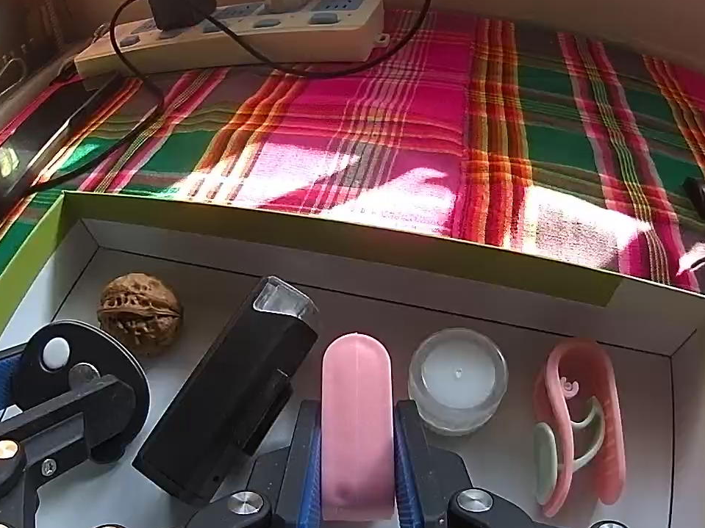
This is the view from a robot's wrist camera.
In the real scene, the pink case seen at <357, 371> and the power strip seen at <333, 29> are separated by 23 cm, point to point.
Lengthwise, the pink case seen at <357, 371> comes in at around 5 cm.
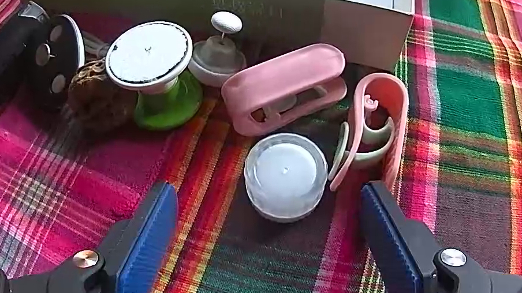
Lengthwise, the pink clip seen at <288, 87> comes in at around 4 cm.
